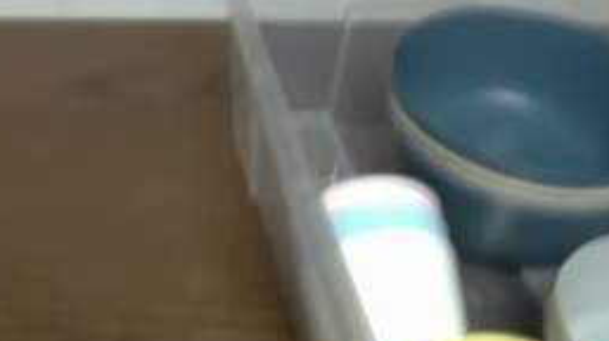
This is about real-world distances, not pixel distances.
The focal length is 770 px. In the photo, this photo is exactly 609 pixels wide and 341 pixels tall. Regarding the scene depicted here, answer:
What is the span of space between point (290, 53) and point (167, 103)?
0.331 feet

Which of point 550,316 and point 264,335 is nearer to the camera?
point 550,316

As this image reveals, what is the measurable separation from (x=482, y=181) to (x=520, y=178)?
19 millimetres

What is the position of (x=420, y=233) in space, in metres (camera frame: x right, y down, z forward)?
(0.053, 0.028, 0.356)

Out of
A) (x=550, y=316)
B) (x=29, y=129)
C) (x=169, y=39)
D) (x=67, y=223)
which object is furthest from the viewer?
(x=169, y=39)

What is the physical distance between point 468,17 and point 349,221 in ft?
0.658

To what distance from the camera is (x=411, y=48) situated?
1.531ft

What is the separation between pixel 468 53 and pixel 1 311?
0.316 meters

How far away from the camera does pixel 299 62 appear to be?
52.7 cm

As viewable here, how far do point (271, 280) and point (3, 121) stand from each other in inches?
8.82

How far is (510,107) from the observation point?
50.2 centimetres

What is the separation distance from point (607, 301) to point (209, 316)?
0.667ft

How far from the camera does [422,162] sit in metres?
0.404

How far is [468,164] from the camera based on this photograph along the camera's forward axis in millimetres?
389

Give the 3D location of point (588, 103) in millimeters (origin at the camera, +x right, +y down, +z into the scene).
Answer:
(177, -43, 482)

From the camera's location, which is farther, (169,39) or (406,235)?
(169,39)

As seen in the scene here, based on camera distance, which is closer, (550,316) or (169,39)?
(550,316)

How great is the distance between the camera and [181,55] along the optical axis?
1.998 ft

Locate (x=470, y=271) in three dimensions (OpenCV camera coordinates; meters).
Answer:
(0.096, 0.058, 0.453)

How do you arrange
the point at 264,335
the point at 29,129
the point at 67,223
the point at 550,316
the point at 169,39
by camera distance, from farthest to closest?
the point at 169,39
the point at 29,129
the point at 67,223
the point at 264,335
the point at 550,316

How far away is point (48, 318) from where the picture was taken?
1.308 ft

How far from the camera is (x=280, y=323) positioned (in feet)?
1.355

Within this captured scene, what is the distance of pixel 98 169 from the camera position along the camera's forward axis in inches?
19.33
